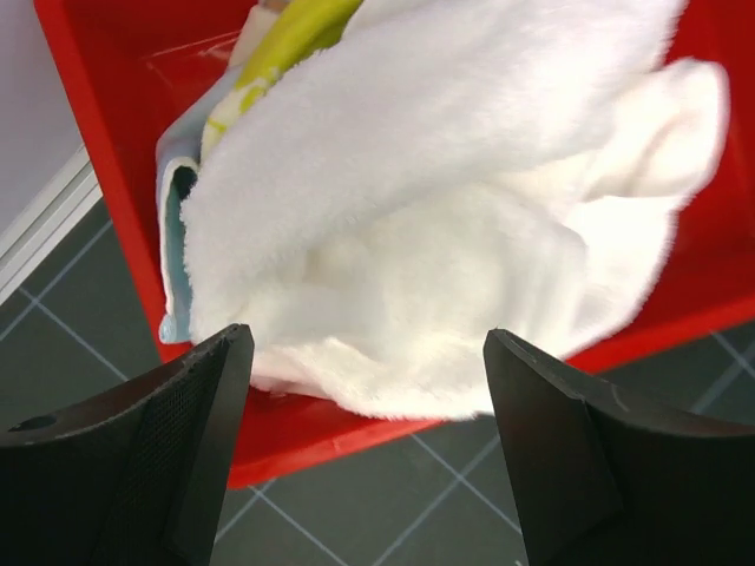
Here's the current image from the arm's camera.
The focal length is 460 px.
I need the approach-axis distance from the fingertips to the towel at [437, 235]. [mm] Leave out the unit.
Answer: 79
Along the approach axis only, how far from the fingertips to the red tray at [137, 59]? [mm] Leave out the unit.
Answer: 221
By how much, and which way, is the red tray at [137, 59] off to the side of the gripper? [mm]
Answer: 150 to the left
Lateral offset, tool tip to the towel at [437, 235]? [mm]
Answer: 32 to the right
